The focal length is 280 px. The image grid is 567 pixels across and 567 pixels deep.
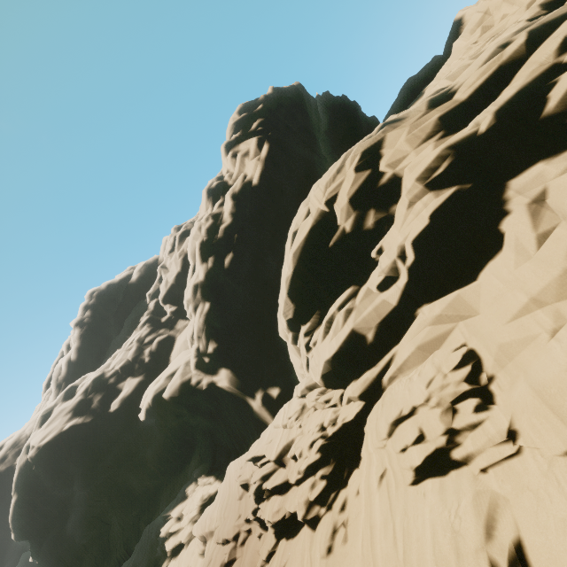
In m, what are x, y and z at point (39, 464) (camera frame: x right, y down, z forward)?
(-39.41, 29.26, 45.78)

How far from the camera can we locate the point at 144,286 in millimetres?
74875

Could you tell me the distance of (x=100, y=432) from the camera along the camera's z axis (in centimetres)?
4422

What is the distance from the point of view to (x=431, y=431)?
31.2 ft

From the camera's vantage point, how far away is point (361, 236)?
1561 centimetres

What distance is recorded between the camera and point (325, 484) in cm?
1232

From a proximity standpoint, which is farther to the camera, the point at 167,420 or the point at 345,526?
the point at 167,420

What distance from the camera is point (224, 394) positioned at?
107 ft

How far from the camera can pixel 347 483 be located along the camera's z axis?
12.0 meters

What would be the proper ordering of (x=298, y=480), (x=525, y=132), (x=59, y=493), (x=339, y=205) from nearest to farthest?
(x=525, y=132)
(x=298, y=480)
(x=339, y=205)
(x=59, y=493)

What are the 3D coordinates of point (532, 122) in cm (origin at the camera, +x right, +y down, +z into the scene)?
(866, -561, 988)

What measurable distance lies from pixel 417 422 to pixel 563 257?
700cm

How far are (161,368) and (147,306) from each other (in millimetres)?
19371

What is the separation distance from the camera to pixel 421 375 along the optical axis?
1107cm

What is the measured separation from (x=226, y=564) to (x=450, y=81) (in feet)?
105

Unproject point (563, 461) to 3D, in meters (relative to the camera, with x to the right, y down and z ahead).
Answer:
(6.60, 4.18, 6.68)

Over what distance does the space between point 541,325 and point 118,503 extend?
2171 inches

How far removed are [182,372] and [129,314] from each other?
121 feet

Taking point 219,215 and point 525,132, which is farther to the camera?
point 219,215

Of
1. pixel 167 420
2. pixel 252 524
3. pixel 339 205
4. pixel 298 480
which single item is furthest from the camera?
pixel 167 420

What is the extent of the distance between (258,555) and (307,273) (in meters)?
15.7

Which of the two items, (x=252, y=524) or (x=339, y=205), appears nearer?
(x=339, y=205)

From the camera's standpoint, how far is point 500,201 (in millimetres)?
10445
